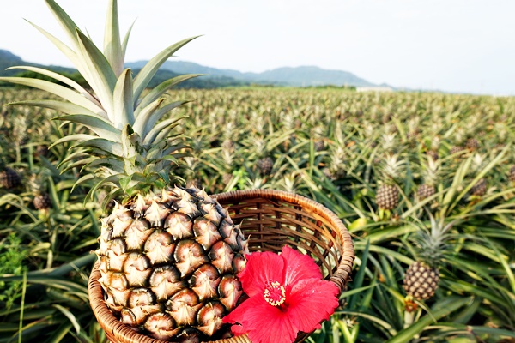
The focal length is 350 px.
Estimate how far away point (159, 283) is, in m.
0.322
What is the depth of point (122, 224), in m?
0.339
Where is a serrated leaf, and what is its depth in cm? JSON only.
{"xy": [63, 81], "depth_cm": 35.9}
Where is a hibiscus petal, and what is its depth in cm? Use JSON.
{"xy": [312, 303], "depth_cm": 29.8}
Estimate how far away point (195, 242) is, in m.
0.334
